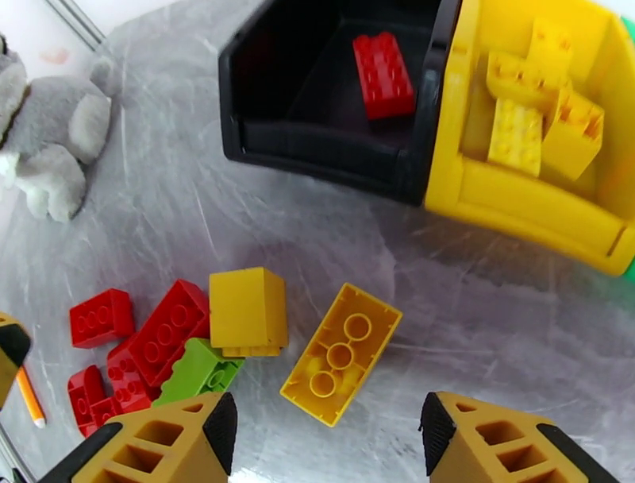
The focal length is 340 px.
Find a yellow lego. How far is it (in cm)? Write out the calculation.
Pixel: (340, 356)
Endpoints: (312, 337), (370, 372)
Span in pixels = √((370 - 312)² + (372 - 337)²) = 68 px
Actual span ≈ 3.2 cm
Distance from the camera = focal length × actual span / span in pixels = 340 × 3.2 / 68 = 16.0 cm
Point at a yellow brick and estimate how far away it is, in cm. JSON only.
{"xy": [517, 133], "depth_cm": 15.7}
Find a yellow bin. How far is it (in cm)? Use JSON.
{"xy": [583, 218], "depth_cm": 11.9}
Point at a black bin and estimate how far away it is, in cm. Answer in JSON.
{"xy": [292, 102], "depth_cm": 22.4}
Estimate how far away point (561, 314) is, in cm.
14.7
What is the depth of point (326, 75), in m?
0.228
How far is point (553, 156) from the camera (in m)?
0.154
